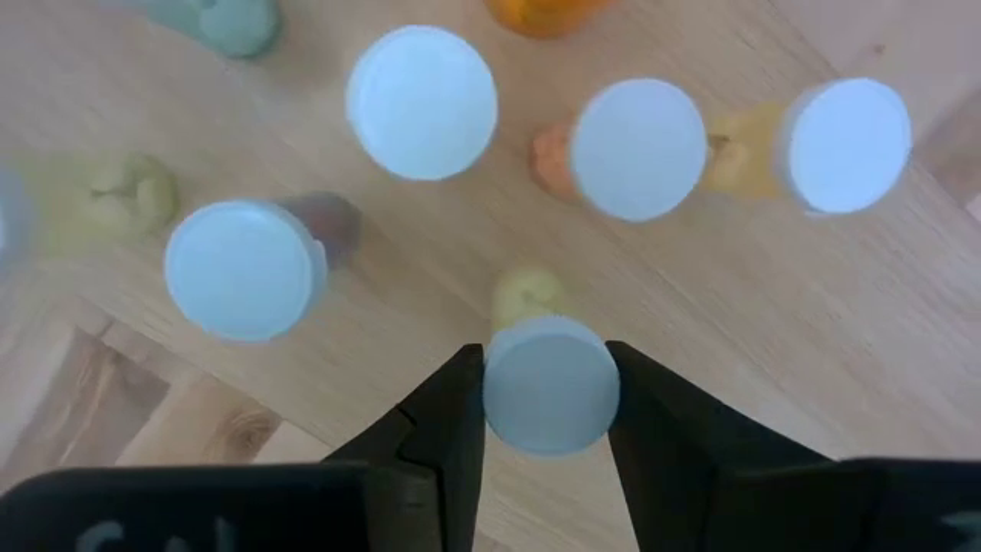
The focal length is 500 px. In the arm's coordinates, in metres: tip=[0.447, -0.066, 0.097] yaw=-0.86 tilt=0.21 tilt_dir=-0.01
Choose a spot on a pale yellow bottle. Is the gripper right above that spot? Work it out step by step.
Pale yellow bottle: at (552, 385)
Spot straight below the gripper: (540, 367)
Gap right in the image ~ -0.002 m
Gap up in the image ~ 0.004 m
Image right, in the arm's axes = (cos(yaw), sin(yaw)) = (cos(-0.86), sin(-0.86)) = (0.652, -0.758)
Image up, in the arm's axes = (-sin(yaw), cos(yaw)) = (0.758, 0.652)
Move = gap right * image right + gap up * image up = -0.002 * (0.652, -0.758) + 0.004 * (0.758, 0.652) = (0.002, 0.004) m
New position = tip + move = (0.447, -0.066) + (0.002, 0.004) = (0.449, -0.062) m
Length of the move = sqrt(0.002**2 + 0.004**2) = 0.004 m
Lined up (within 0.02 m)? 0.004 < 0.02, so yes
